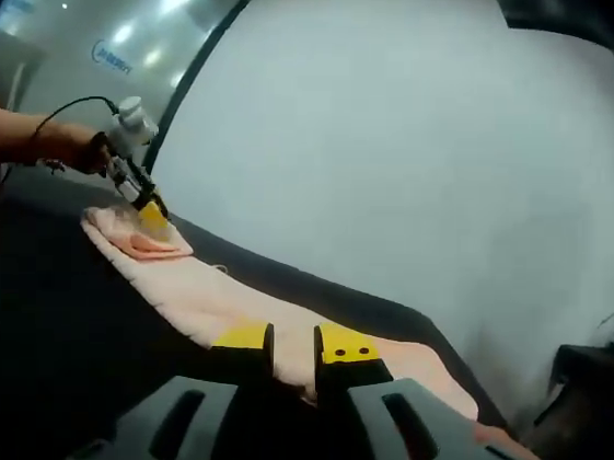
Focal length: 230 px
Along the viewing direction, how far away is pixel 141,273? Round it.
I'd say 20 cm.
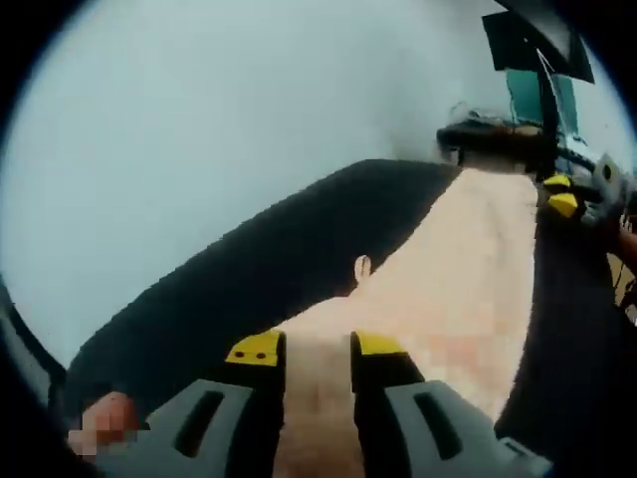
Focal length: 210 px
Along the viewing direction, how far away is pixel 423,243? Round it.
I'd say 23 cm.
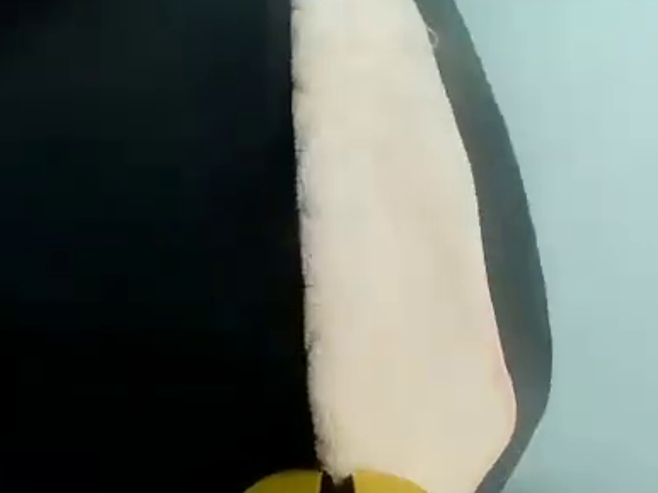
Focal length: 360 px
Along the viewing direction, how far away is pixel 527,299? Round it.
I'd say 37 cm.
